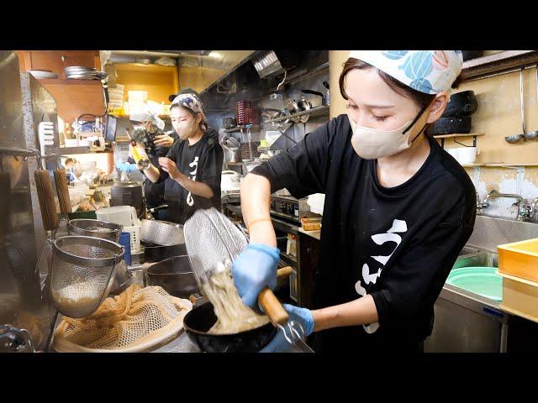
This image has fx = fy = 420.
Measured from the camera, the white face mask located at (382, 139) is 0.977 m away.
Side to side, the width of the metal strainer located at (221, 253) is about 0.151 m.
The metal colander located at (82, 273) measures 0.141 m across.
